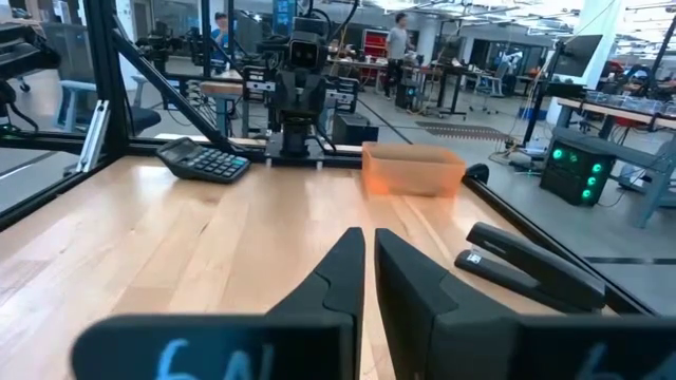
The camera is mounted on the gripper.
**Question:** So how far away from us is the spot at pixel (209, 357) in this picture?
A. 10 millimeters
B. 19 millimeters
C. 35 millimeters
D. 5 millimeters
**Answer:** C

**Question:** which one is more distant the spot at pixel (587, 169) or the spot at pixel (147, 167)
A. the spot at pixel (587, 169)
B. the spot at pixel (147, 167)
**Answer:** A

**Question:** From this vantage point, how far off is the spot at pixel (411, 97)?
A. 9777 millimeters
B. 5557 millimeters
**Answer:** B

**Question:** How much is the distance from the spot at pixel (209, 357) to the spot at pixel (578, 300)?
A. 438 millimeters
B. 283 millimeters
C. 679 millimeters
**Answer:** A

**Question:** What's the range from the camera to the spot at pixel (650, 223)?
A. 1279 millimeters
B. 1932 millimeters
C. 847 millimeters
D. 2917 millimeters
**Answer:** D

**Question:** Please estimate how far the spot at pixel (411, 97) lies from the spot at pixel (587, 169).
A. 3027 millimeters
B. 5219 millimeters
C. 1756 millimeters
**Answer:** A

